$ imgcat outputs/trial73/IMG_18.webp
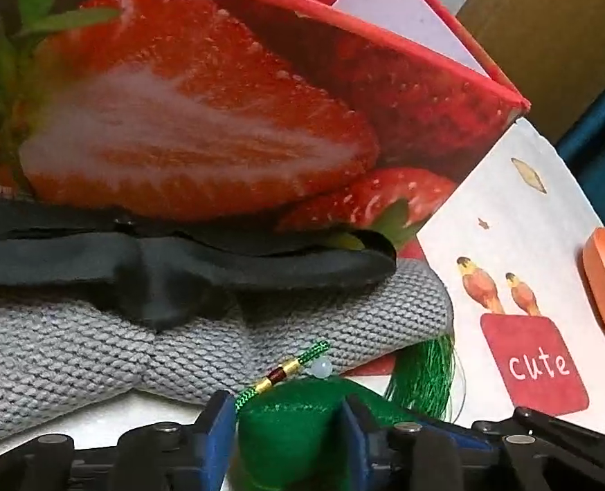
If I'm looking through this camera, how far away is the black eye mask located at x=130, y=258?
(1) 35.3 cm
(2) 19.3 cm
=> (2)
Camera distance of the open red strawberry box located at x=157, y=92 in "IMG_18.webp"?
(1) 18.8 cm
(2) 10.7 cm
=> (1)
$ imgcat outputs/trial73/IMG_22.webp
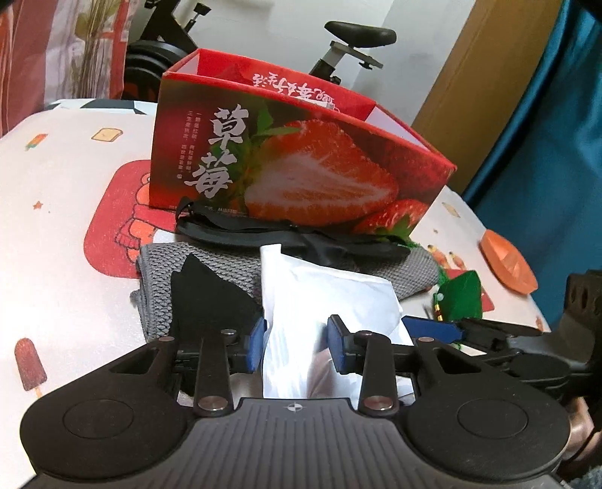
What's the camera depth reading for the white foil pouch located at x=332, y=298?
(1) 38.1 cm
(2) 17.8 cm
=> (2)
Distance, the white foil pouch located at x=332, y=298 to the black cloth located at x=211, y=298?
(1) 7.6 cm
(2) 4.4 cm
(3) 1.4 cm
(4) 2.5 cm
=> (1)
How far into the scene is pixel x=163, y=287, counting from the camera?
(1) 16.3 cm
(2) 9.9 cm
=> (1)
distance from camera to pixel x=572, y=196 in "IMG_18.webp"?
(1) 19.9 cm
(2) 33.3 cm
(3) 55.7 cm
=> (3)
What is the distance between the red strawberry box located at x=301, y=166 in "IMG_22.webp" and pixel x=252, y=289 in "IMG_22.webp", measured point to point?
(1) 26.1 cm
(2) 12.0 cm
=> (2)
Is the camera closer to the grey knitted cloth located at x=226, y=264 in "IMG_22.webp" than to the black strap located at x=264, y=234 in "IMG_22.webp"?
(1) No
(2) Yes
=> (2)
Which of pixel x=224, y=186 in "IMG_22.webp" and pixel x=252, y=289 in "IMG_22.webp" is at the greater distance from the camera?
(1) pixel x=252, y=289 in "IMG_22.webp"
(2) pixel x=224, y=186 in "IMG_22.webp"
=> (2)
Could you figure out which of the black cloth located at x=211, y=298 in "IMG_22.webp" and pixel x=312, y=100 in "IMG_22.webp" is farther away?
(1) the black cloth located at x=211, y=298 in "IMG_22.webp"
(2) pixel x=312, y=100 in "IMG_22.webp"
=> (2)
